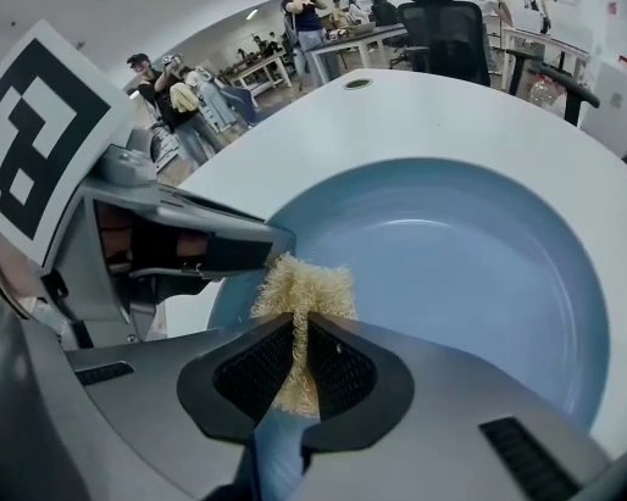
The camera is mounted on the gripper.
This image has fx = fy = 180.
Question: Could you estimate how far the spot at pixel (290, 362) is from the camera?
(a) 0.111 m (b) 0.239 m (c) 0.163 m (d) 0.351 m
Answer: (a)

Question: Need depth of the spot at pixel (273, 335) from the camera.
(a) 0.089 m (b) 0.057 m (c) 0.139 m
Answer: (a)

Question: Is the spot at pixel (339, 299) nearer than 0.051 m to the camera or not?
(a) Yes (b) No
Answer: (b)

Question: Less than 0.1 m between the lens and the spot at pixel (294, 191)?
(a) No (b) Yes
Answer: (a)

Question: Find the distance between the spot at pixel (427, 143) and the camera.
(a) 0.170 m (b) 0.092 m
Answer: (a)

Question: Tell me the distance from the viewpoint to the spot at pixel (129, 250).
(a) 0.063 m (b) 0.122 m
Answer: (a)

Question: How far does the camera sit from the spot at pixel (275, 255)?
(a) 0.126 m (b) 0.088 m
Answer: (a)

